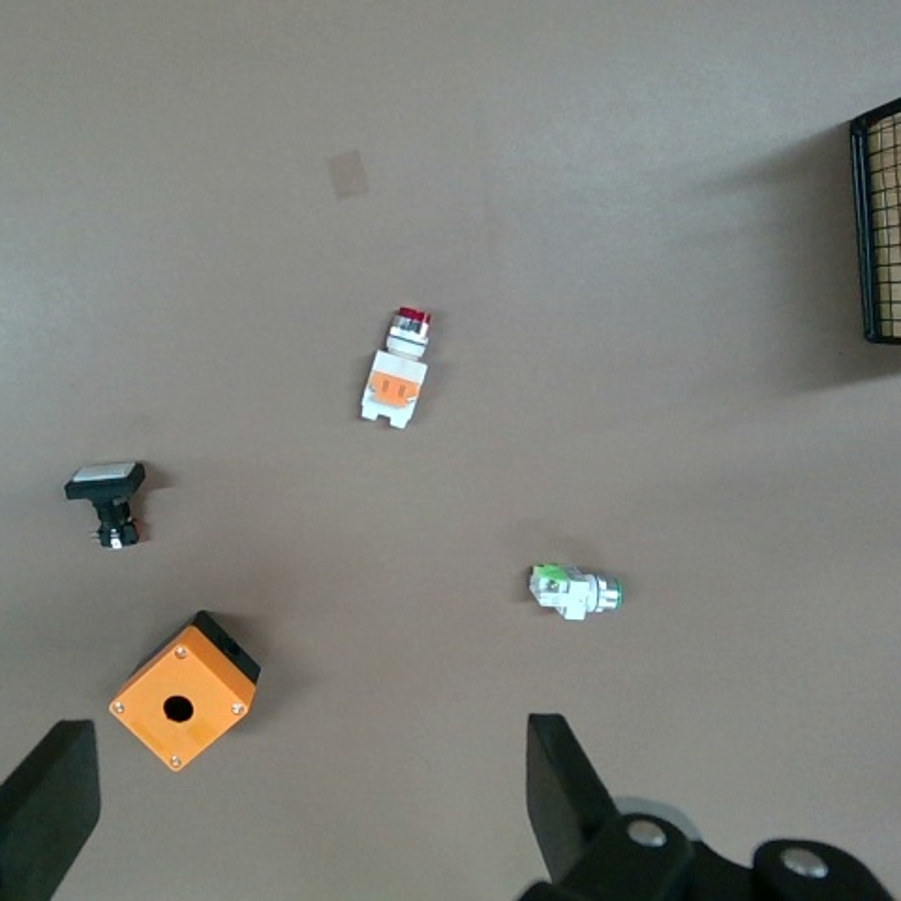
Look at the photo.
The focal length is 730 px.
Q1. How much is the width of the orange box at pixel (192, 689), in inches?
A1. approximately 3.7 inches

